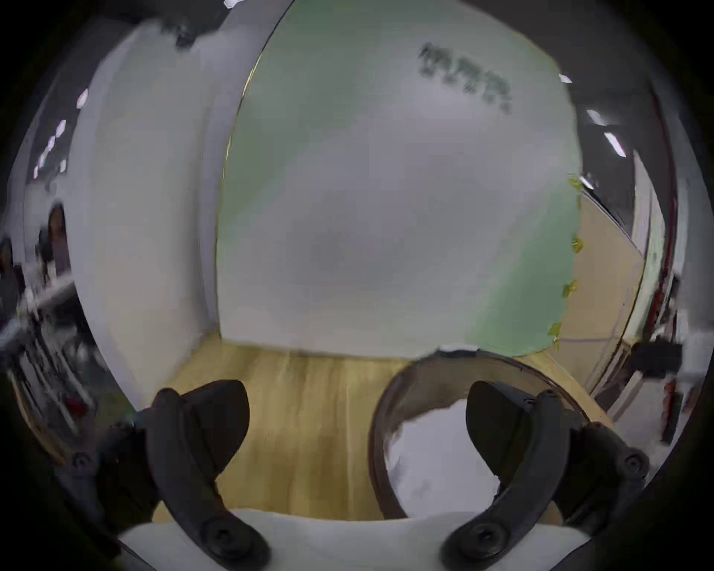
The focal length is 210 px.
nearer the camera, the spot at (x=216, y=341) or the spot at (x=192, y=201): the spot at (x=192, y=201)
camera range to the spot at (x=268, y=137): 36.4 cm
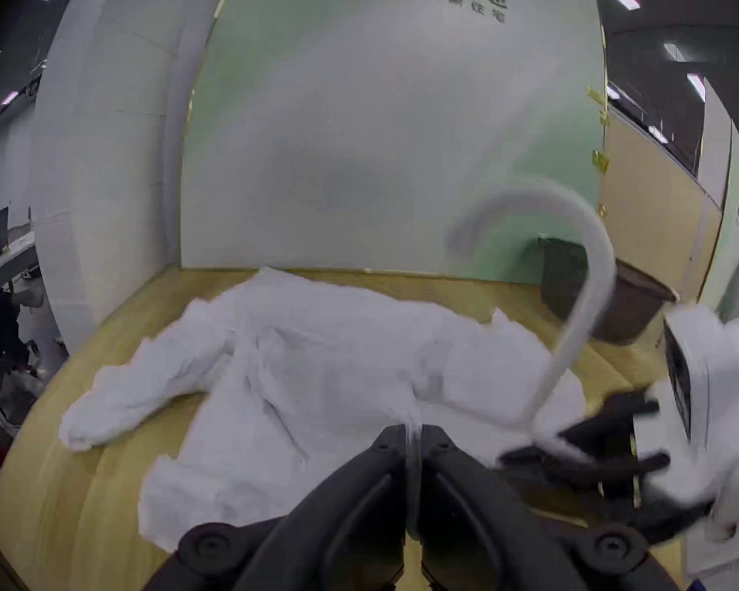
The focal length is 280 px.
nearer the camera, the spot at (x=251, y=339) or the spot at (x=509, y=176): the spot at (x=251, y=339)
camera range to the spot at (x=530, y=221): 66.4 cm
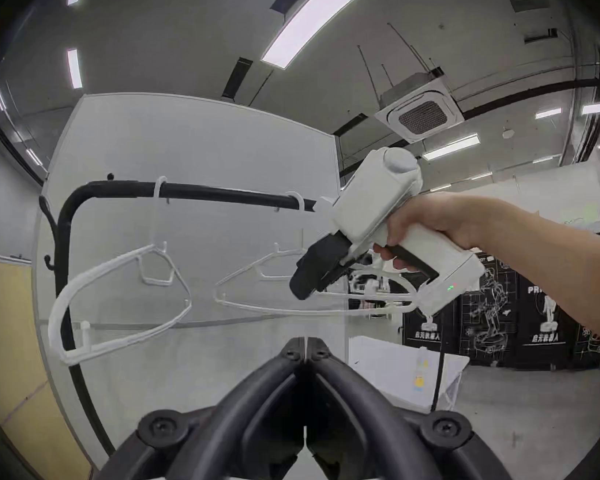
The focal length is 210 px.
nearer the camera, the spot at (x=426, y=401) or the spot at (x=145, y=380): the spot at (x=145, y=380)
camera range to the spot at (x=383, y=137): 445.6 cm
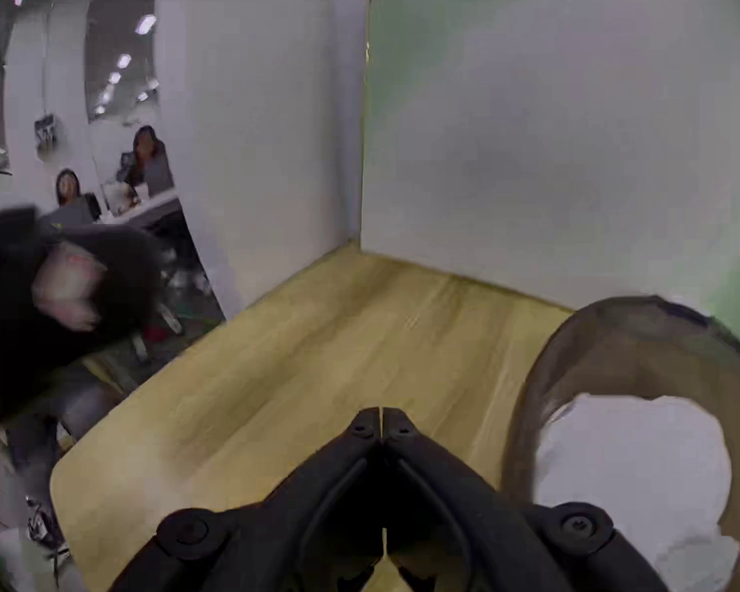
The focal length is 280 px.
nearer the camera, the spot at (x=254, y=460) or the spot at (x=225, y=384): the spot at (x=254, y=460)
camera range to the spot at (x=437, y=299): 44.1 cm
